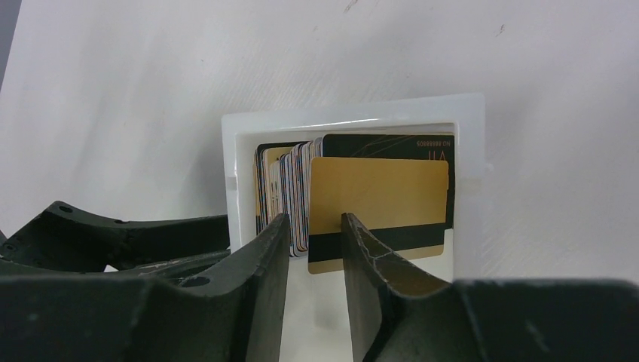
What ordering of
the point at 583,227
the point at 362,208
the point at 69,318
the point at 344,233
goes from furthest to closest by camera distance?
the point at 583,227
the point at 362,208
the point at 344,233
the point at 69,318

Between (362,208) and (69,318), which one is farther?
(362,208)

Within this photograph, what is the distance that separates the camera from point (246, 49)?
0.240 meters

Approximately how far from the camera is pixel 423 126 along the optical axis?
0.426 ft

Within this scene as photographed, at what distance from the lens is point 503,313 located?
32mm

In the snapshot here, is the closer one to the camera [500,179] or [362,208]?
[362,208]

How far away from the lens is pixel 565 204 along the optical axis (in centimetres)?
17.4

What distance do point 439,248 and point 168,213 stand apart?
0.772 feet

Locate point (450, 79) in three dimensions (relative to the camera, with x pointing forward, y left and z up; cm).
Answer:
(18.8, -7.7, 6.0)

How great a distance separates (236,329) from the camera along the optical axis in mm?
55

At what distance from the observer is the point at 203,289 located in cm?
6.8

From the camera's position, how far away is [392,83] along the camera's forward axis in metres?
0.202

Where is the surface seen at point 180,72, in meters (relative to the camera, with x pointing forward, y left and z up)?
(0.268, 0.113, 0.091)

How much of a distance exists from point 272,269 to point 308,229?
0.056 m

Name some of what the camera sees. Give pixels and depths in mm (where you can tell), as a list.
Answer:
- gold card (377, 199): 154 mm
- credit cards (290, 189): 161 mm
- clear plastic tray (354, 113)

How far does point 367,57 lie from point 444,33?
47 millimetres

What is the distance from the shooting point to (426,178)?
0.160 metres

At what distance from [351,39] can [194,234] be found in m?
0.166
